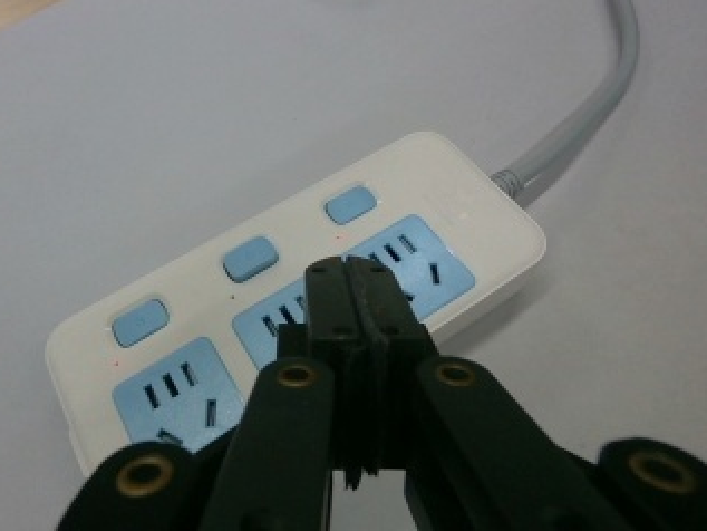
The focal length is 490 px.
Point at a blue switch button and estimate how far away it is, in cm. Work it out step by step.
Position in the image: (146, 317)
Opposite edges: (114, 335), (166, 309)
Apparent span = sqrt((166 - 114)**2 + (335 - 309)**2) = 58 px
Actual span ~ 1.8 cm
Distance = focal length * actual span / apparent span = 490 * 1.8 / 58 = 15.2 cm
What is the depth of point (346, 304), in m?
0.093
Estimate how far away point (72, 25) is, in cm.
28.6
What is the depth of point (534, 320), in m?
0.185
